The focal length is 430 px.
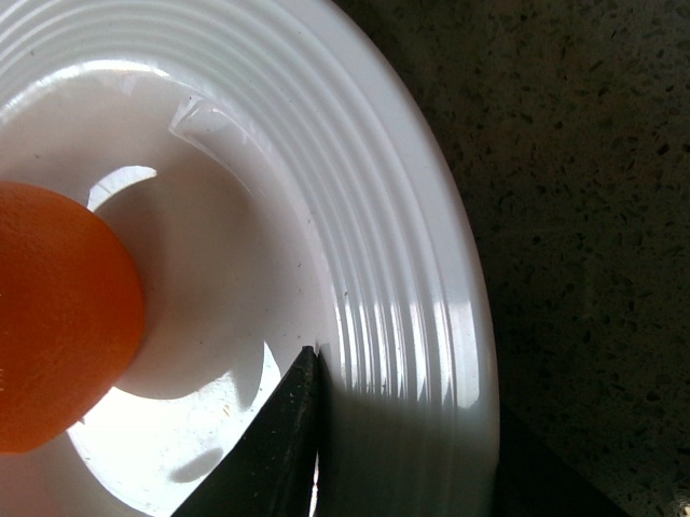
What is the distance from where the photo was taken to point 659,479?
0.292 feet

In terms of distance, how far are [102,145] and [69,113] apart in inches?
0.46

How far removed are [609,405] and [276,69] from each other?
3.93 inches

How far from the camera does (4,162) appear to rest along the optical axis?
0.134 meters

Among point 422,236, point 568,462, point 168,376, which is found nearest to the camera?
point 422,236

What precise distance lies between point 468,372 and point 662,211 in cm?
5.7

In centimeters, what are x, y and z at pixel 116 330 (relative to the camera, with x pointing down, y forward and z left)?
(1.8, 11.6, 6.2)

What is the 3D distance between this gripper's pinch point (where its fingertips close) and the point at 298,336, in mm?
21

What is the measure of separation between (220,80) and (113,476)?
127mm

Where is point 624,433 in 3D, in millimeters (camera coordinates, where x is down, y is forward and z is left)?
(37, 91, -60)

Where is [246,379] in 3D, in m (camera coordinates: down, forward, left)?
(0.032, 0.118, 0.027)

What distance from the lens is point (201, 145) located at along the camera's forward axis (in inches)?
4.50

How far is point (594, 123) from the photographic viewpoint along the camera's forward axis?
0.304 feet

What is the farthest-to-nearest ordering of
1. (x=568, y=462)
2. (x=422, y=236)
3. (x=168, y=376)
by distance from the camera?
(x=168, y=376) > (x=568, y=462) > (x=422, y=236)

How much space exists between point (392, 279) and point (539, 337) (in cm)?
4.3

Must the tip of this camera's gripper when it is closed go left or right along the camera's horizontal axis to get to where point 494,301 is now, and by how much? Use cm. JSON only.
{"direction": "right", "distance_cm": 2.7}

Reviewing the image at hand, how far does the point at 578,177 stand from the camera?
0.308ft

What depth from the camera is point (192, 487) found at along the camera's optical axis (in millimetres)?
124

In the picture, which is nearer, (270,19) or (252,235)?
(270,19)

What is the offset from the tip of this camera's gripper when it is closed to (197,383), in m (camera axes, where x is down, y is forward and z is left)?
(0.012, 0.024, 0.051)

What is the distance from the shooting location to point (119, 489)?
137mm

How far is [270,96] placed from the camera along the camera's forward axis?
3.50 inches

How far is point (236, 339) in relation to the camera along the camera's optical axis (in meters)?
0.119

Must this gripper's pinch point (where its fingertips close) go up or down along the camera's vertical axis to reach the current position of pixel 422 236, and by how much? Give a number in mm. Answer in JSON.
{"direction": "up", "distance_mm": 27}

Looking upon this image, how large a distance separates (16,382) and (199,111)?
7.3cm

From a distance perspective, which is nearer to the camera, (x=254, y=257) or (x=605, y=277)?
(x=605, y=277)
